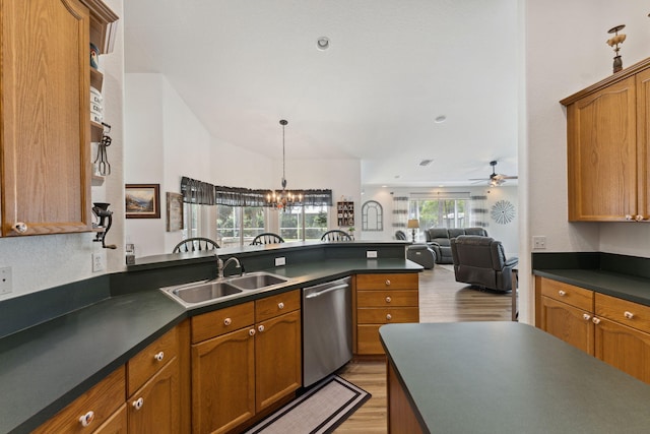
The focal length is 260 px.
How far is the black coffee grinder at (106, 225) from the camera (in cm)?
135.1
